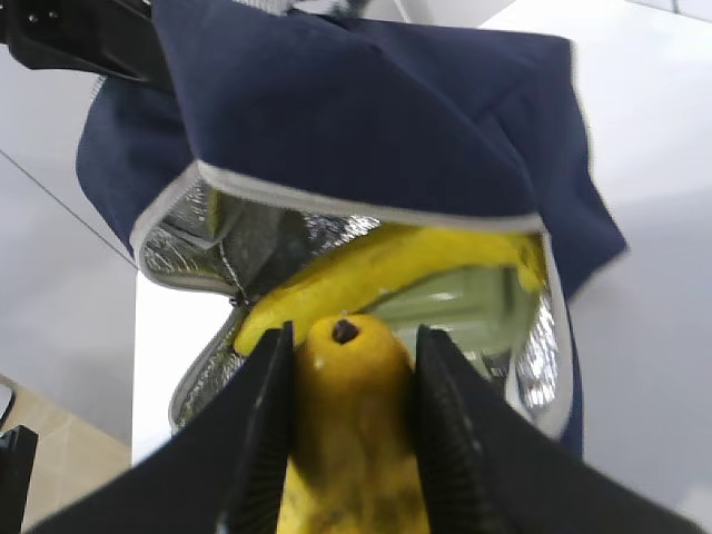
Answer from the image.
Which is further off, the surface at x=191, y=462 or the pear near x=349, y=444? The pear near x=349, y=444.
how far away is the pear near x=349, y=444 from the surface at x=269, y=333 1.1 inches.
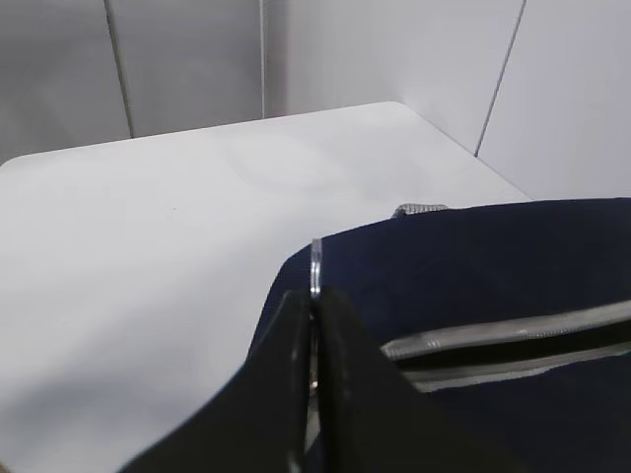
Which is further off, the surface at x=251, y=37 or the surface at x=113, y=396? The surface at x=251, y=37.
how far away is the surface at x=350, y=374 from the surface at x=63, y=139 51.6 inches.
